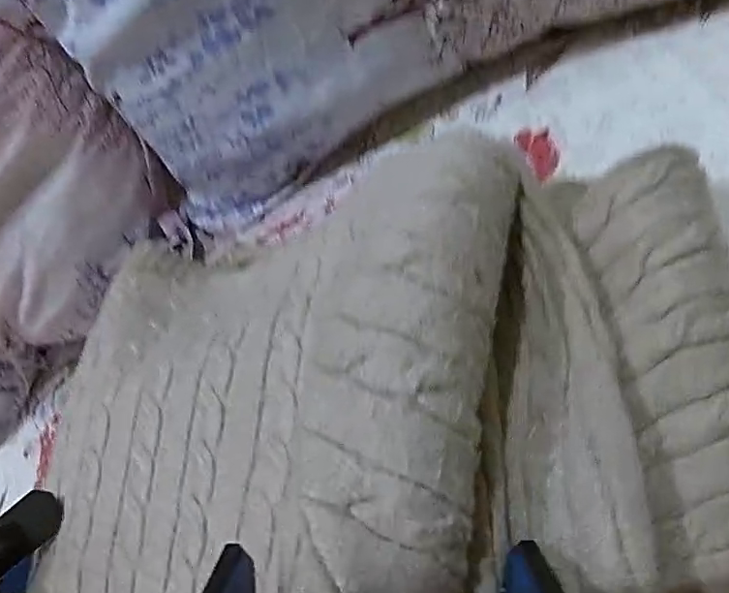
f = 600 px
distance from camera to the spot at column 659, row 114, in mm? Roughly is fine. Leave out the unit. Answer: 190
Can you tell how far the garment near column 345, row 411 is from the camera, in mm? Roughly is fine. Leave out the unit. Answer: 127
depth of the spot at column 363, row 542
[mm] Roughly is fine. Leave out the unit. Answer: 107
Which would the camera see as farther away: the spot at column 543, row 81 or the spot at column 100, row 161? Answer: spot at column 100, row 161
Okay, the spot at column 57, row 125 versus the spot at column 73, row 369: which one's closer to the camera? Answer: spot at column 57, row 125
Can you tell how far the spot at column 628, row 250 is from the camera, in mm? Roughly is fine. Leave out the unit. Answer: 137
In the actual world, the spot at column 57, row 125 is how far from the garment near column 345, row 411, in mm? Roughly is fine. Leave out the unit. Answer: 280
